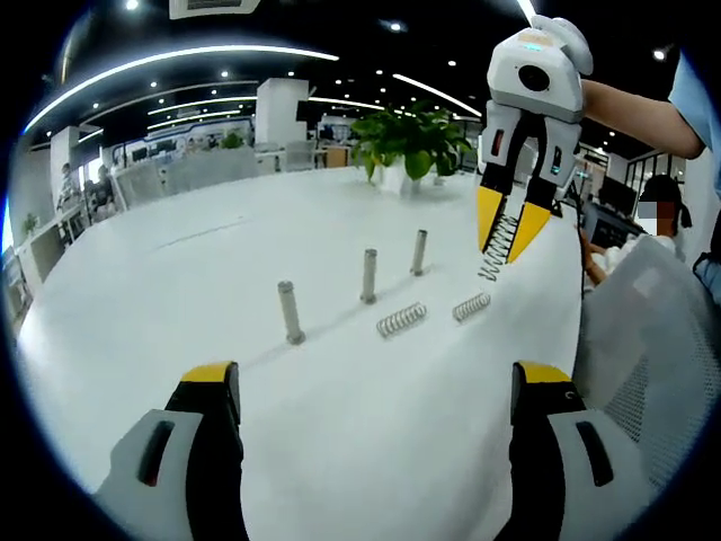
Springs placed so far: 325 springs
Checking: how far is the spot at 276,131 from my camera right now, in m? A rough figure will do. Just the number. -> 4.28
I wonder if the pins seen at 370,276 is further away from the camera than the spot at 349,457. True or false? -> True
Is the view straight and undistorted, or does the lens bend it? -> Bent, with a strong fisheye effect.
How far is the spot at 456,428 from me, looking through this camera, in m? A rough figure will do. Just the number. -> 0.13
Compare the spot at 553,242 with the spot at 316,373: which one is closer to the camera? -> spot at 316,373
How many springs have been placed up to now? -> So far, 325 springs have been placed.
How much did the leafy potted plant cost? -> Can't tell from a photo.
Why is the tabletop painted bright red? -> The tabletop isn't red; it's white.
